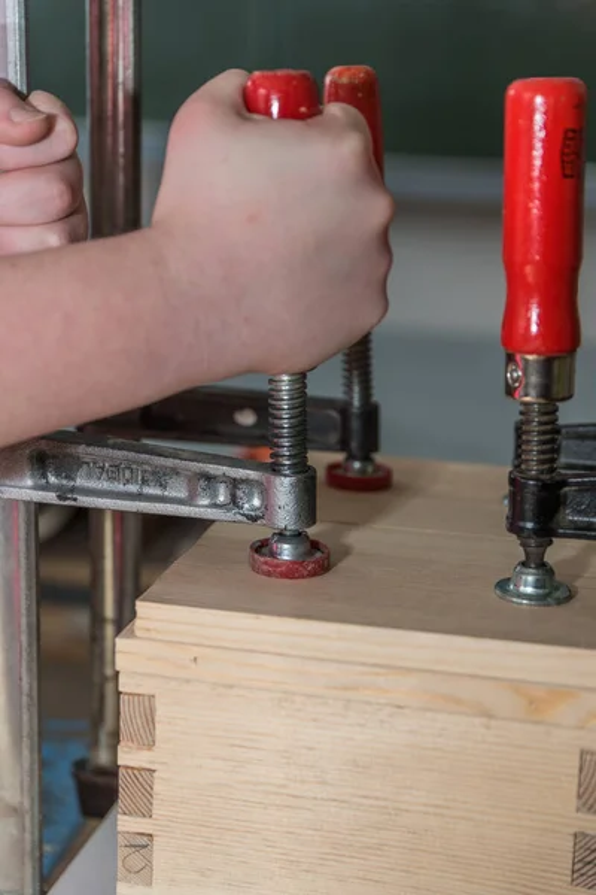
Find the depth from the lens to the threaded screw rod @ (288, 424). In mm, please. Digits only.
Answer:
789
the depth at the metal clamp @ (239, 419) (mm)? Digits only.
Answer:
1021
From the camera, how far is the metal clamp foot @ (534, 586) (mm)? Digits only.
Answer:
796
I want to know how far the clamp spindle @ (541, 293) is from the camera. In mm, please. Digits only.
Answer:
753
